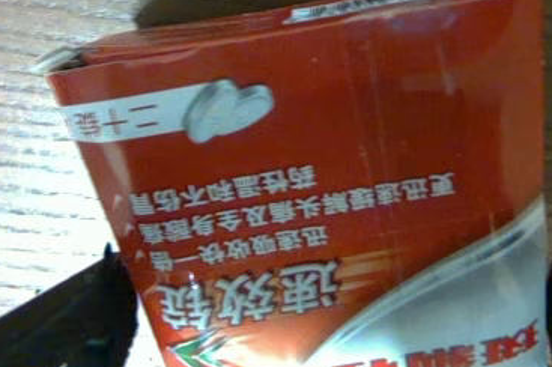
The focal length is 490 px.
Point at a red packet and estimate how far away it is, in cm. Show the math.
Position in the image: (309, 136)
Opposite edges: (95, 184), (542, 178)
Size in pixels = sqrt((542 - 95)^2 + (184 - 178)^2) = 447 px
Physical size ≈ 6.6 cm
Depth = focal length * physical size / size in pixels = 490 * 6.6 / 447 = 7.2 cm
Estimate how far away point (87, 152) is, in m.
0.069
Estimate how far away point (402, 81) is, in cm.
6.7
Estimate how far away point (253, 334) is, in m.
0.078
